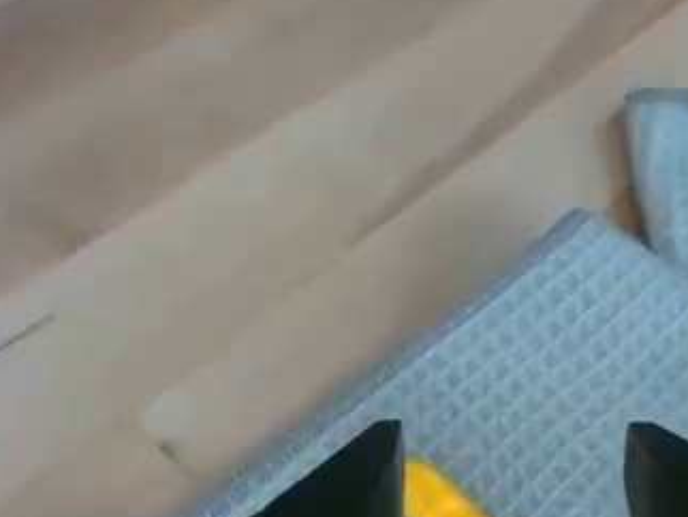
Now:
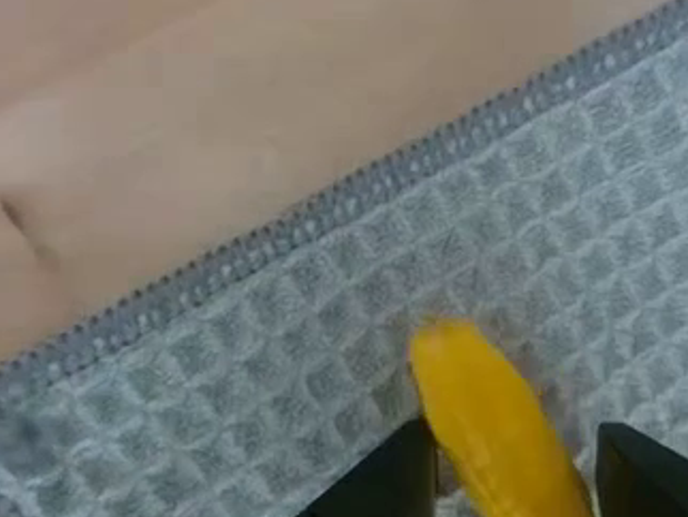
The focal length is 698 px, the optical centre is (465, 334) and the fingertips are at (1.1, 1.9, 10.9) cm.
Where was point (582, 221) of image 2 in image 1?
[471, 393]
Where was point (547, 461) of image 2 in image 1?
out of view
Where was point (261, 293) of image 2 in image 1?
[311, 458]
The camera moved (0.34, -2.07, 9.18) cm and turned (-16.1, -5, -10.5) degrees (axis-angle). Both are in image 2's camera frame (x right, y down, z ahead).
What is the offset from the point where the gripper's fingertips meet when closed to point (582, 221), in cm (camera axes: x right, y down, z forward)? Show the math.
In image 1: (471, 393)
Lens distortion: small
With the camera's turn undone = (471, 393) rotated by (16.1, 5, 10.5) degrees = (540, 202)
Parallax in x = 540 − 582 = -42 px
Pixels from centre = 540 − 465 = 75 px
Depth = (focal length × move right − pixels from centre × move ahead) ÷ parallax = (698 × 0.34 − 75 × 9.18) ÷ (-42) = (237.32 − 688.5) ÷ (-42) = -451.18 ÷ (-42) = 10.7 cm
Right of the camera = (x − centre x) × depth ÷ focal length = (582 − 465) × 10.7 ÷ 698 = 1.8 cm
Down from the camera = (y − centre y) × depth ÷ focal length = (221 − 334) × 10.7 ÷ 698 = -1.7 cm
From the fingertips = (right, down, depth) − fingertips = (1.8, -1.7, 10.7) − (1.1, 1.9, 10.9) = (0.7, -3.6, -0.2) cm
If I closed now, would that point be between the fingertips? no
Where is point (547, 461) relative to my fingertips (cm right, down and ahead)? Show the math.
In image 1: out of view, so can't triangulate
Depth ≈ 10.3 cm
Right of the camera = (x − centre x) × depth ÷ focal length = (547 − 465) × 10.3 ÷ 698 = 1.2 cm
Down from the camera = (y − centre y) × depth ÷ focal length = (461 − 334) × 10.3 ÷ 698 = 1.9 cm
From the fingertips = (right, down, depth) − fingertips = (1.2, 1.9, 10.3) − (1.1, 1.9, 10.9) = (0.1, 0.0, -0.6) cm
If I closed now, would that point be between the fingertips? yes
